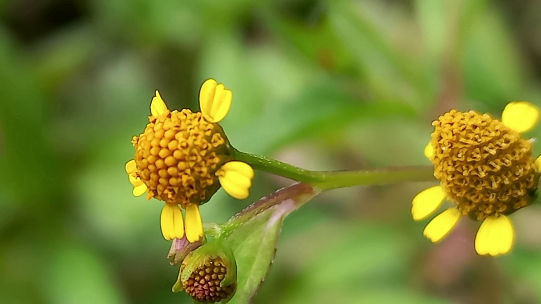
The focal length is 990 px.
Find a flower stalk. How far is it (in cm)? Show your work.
Position in the image: (337, 175)
Endpoints: (235, 156), (433, 180)
Size in pixels = √((433 − 235)² + (180 − 156)²) = 199 px
Actual size ≈ 1.7 cm
Depth = focal length × actual size / size in pixels = 990 × 1.7 / 199 = 8.5 cm
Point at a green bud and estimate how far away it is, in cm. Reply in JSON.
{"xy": [208, 273], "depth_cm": 7.7}
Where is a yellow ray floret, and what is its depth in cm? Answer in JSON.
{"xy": [214, 100], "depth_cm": 8.0}
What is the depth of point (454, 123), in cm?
7.8
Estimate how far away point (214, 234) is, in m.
0.080
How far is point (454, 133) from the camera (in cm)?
7.8
